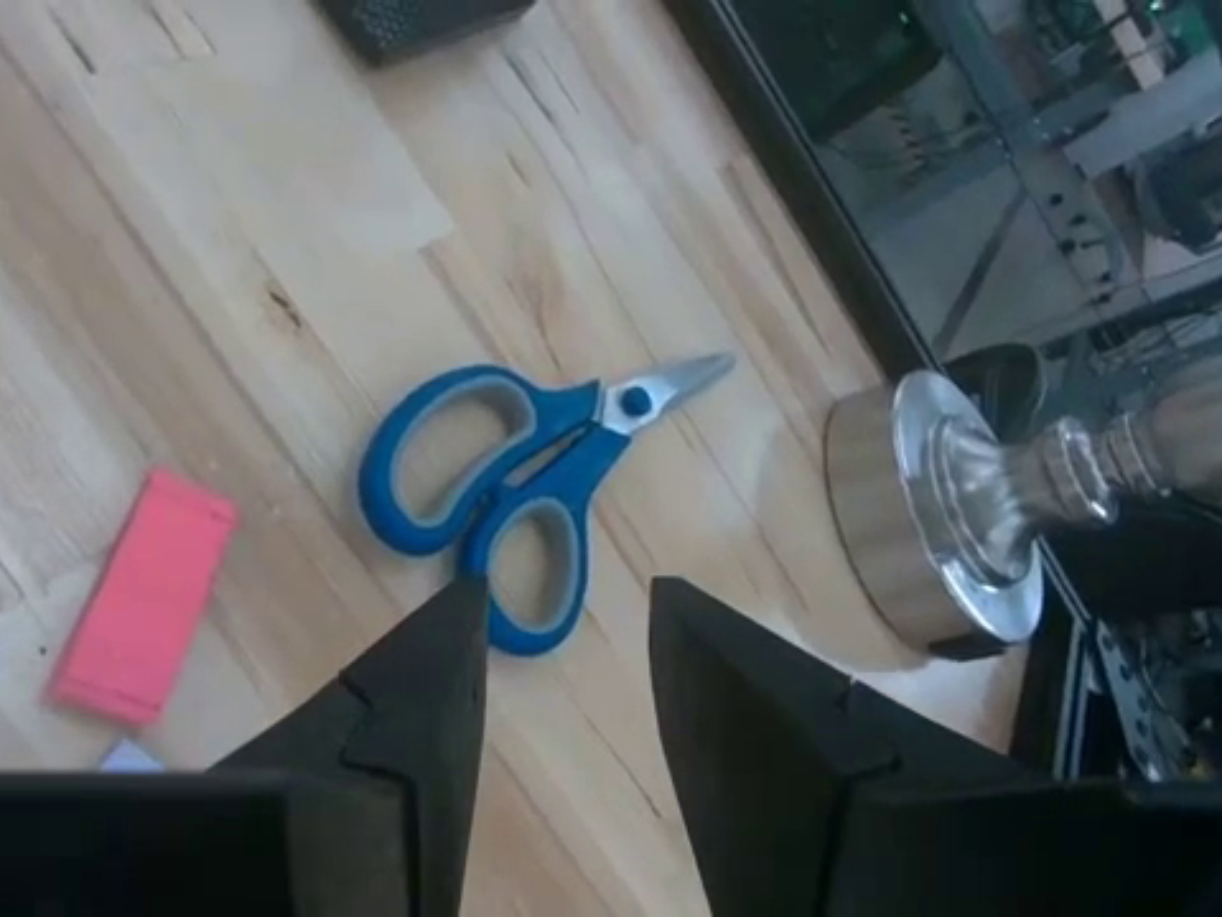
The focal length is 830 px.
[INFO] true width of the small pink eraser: 2 cm
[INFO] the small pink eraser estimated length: 5 cm
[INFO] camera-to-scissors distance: 25 cm
